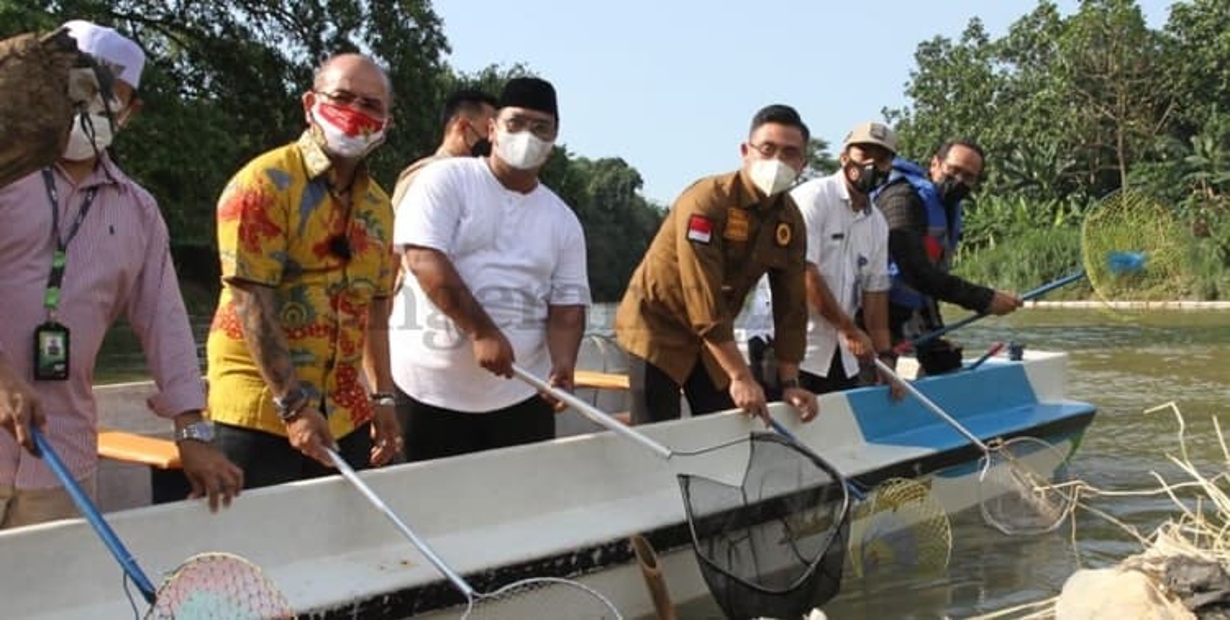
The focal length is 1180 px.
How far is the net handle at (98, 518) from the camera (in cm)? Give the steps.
Opposite edges: (30, 430), (155, 601)
True size ~ 43.2 cm
Size in the image = sqrt((155 - 30)**2 + (601 - 430)**2) = 212 px
Distance = focal length * true size / size in the image = 1180 * 43.2 / 212 = 240.5 cm
